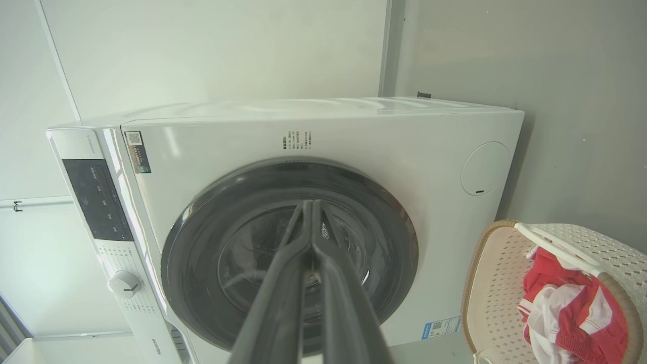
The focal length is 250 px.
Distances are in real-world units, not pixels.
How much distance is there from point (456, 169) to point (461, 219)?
0.12 m

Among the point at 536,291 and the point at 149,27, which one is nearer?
the point at 536,291

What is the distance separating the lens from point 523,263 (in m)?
0.43

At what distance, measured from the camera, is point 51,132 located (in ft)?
1.27

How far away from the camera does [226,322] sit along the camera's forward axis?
0.53m

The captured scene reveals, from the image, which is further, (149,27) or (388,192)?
(149,27)

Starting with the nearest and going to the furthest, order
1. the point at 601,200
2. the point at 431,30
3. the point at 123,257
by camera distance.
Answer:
the point at 601,200 → the point at 123,257 → the point at 431,30

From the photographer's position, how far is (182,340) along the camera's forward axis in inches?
23.20

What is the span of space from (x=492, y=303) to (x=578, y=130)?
1.093 feet

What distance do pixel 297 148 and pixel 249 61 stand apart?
0.65m

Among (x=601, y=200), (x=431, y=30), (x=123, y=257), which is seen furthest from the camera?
(x=431, y=30)

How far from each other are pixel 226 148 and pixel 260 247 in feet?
0.72

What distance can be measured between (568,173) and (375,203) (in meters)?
0.33

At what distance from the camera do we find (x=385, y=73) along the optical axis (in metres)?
0.95

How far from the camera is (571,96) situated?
391mm

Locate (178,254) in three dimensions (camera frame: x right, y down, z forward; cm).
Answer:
(-25.8, 9.1, 43.0)

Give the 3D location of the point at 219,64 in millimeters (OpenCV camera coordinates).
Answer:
(-373, -487, 855)

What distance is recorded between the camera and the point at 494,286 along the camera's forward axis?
45.0 centimetres

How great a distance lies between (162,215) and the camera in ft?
1.38

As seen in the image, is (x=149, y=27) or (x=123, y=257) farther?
(x=149, y=27)

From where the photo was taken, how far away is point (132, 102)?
86.7 centimetres

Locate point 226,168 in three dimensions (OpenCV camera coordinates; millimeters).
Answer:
(-162, -56, 404)

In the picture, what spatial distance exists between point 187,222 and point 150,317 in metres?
0.32
